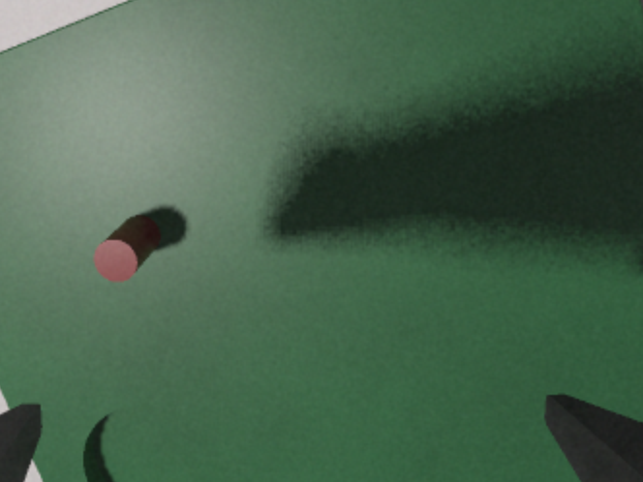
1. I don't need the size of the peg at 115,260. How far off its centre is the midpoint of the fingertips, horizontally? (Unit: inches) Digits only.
1.7
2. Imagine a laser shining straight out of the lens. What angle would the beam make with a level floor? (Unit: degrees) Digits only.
70
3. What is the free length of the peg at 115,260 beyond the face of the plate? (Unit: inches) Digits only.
0.7
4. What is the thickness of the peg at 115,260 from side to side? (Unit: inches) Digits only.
0.4
